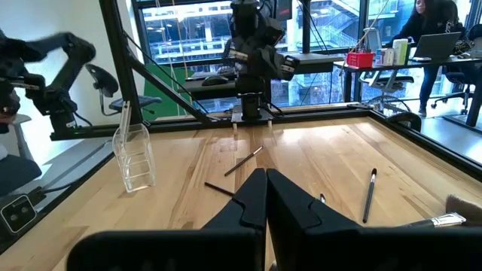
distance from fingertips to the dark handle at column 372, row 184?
37.0 centimetres
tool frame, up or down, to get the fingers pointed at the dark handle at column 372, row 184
down
